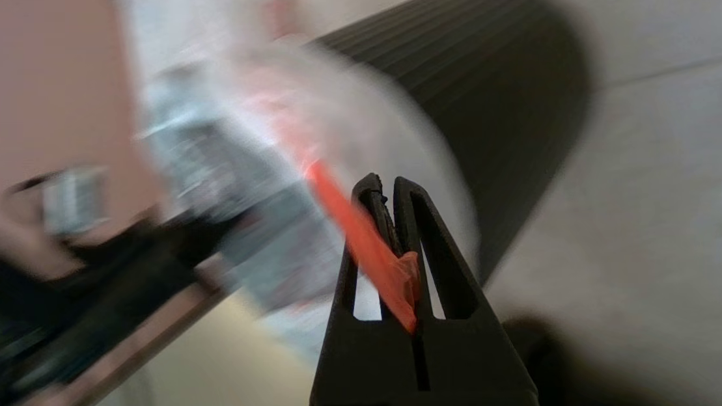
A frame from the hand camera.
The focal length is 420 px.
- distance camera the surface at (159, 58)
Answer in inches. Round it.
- 23 in from the camera.
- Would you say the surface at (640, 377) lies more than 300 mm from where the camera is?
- Yes
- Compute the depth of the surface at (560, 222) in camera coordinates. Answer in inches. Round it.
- Roughly 17 in.
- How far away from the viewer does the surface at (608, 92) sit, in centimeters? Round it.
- 34 cm, roughly.
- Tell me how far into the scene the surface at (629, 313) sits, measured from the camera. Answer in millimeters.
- About 439 mm.
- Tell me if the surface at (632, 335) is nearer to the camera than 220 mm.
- No
